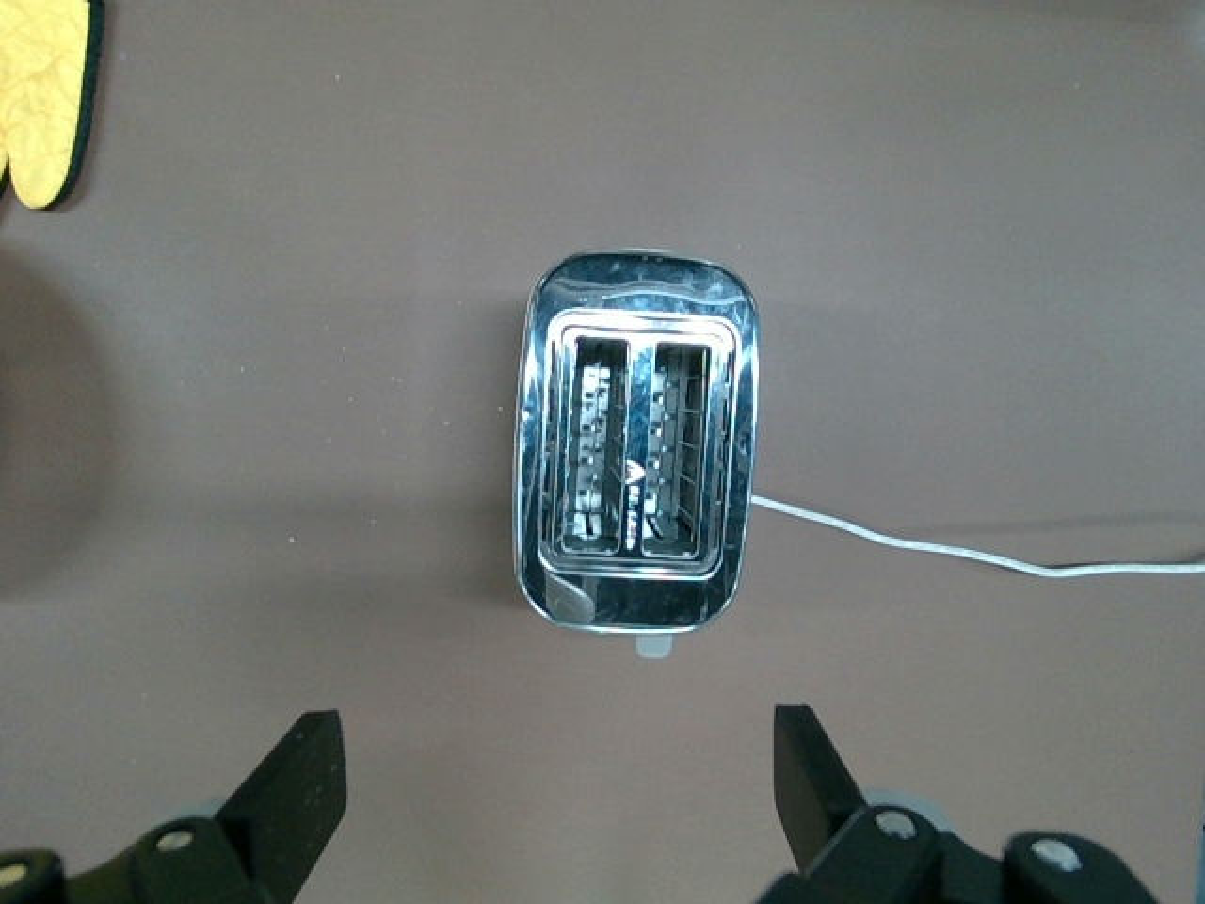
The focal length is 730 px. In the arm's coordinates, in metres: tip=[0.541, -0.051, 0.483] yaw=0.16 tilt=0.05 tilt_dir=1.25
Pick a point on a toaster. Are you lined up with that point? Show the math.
Toaster: pixel (641, 462)
Where the gripper would land: (575, 507)
Offset right in the image ~ 0.044 m
Offset up in the image ~ 0.032 m
Image right, in the arm's axes = (cos(yaw), sin(yaw)) = (cos(0.16), sin(0.16)) = (0.987, 0.159)
Image up, in the arm's axes = (-sin(yaw), cos(yaw)) = (-0.159, 0.987)
Move = offset right * image right + offset up * image up = 0.044 * (0.987, 0.159) + 0.032 * (-0.159, 0.987) = (0.038, 0.039) m
New position = tip + move = (0.541, -0.051) + (0.038, 0.039) = (0.579, -0.012) m
Length of the move = sqrt(0.038**2 + 0.039**2) = 0.054 m
Lined up (within 0.02 m)? 0.054 >= 0.02, so no
